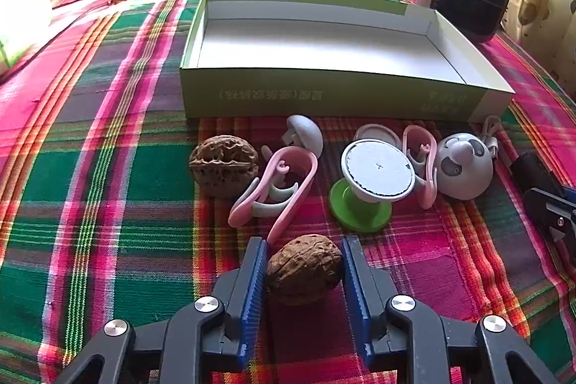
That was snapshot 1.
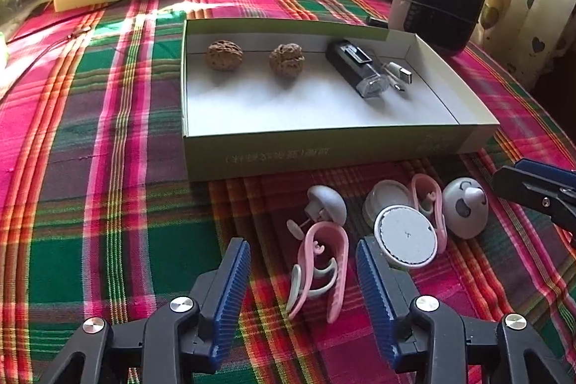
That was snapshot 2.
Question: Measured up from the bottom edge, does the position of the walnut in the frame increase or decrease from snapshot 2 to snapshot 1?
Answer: Decrease

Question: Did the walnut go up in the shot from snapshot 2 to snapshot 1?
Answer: No

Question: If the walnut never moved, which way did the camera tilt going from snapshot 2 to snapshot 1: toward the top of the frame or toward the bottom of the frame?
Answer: Toward the top of the frame

